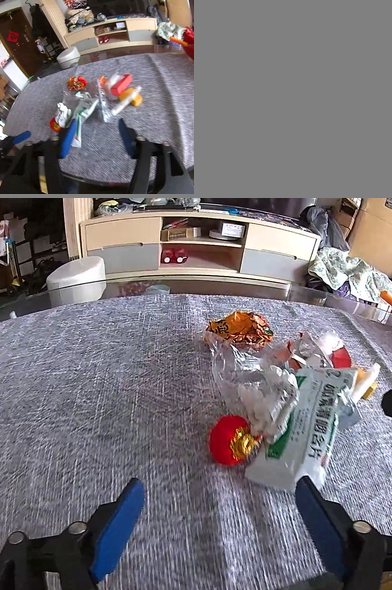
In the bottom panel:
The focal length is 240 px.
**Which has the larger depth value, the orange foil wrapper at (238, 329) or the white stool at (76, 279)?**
The white stool.

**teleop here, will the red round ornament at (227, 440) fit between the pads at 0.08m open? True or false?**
True.

